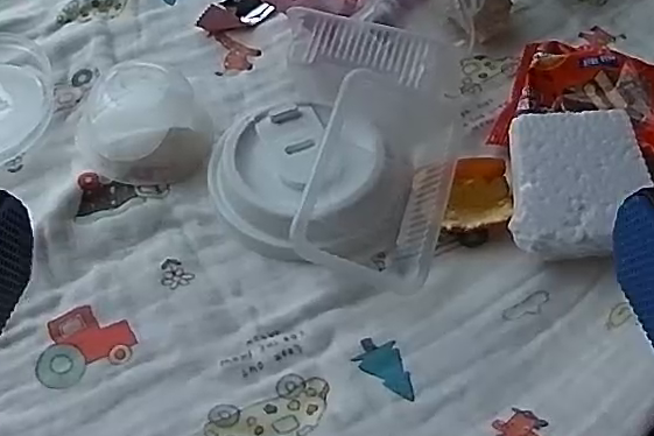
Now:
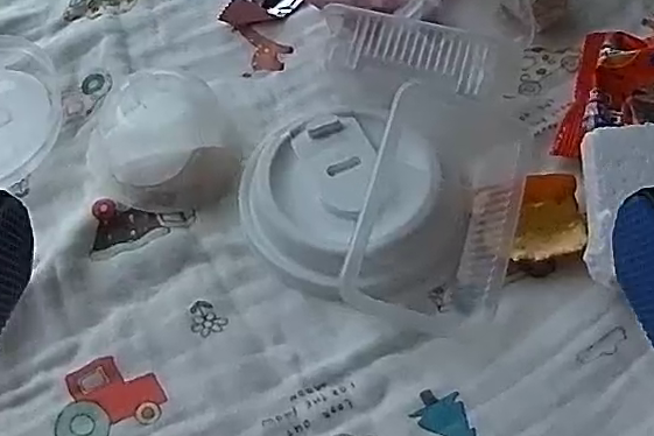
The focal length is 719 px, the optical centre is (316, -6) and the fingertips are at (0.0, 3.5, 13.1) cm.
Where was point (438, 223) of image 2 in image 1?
[382, 196]
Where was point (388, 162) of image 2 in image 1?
[336, 140]
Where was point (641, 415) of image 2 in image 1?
[560, 368]
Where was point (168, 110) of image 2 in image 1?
[149, 96]
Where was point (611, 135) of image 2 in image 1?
[533, 121]
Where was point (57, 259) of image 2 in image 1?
[45, 222]
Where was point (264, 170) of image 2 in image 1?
[230, 150]
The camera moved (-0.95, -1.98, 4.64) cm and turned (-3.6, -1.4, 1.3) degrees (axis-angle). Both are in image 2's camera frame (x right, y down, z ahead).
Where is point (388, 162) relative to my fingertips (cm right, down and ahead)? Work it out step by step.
Match in image 1: (336, 140)
Lens distortion: small
Without the rotation = (336, 140) rotated by (3.6, 1.4, -1.3) degrees = (356, 93)
Disparity in y = 93 − 162 = -69 px
Pixels from centre = 93 − (-6) = 99 px
Depth = (focal length × move down − pixels from centre × move ahead) ÷ disparity = (719 × (-1.98) − 99 × 4.64) ÷ (-69) = (-1423.62 − 459.36) ÷ (-69) = -1882.98 ÷ (-69) = 27.3 cm
Right of the camera ≈ 2.8 cm
Down from the camera ≈ 6.5 cm
From the fingertips = (right, down, depth) − fingertips = (2.8, 6.5, 27.3) − (0.0, 3.5, 13.1) = (2.8, 3.0, 14.2) cm
Between the fingers? no
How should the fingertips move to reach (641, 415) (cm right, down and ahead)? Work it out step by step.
Match in image 1: (560, 368)
Lens distortion: too large to triangulate
Estimated depth ≈ 20.2 cm
Right of the camera ≈ 11.4 cm
Down from the camera ≈ 14.8 cm
From the fingertips = (right, down, depth) − fingertips = (11.4, 14.8, 20.2) − (0.0, 3.5, 13.1) = (11.4, 11.3, 7.1) cm
Between the fingers? no
